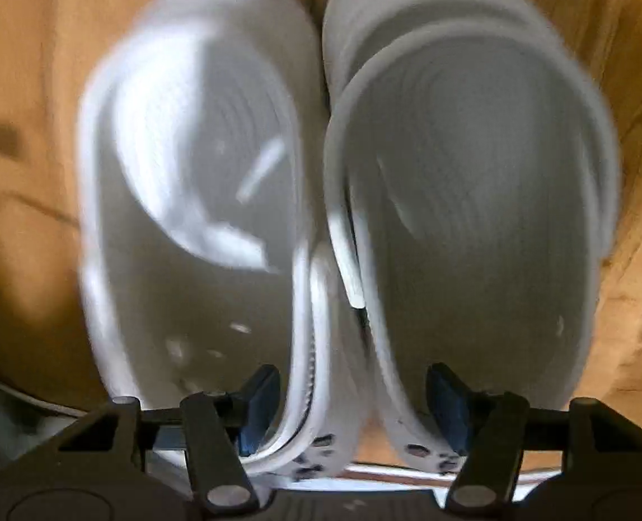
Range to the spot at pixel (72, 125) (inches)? 6.9 inches.
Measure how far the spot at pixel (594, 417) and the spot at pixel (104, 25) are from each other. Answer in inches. 8.7 inches.
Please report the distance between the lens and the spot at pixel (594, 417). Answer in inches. 2.7 inches.
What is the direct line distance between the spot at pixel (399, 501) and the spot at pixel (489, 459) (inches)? 0.8 inches.
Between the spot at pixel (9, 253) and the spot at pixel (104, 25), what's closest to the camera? The spot at pixel (104, 25).
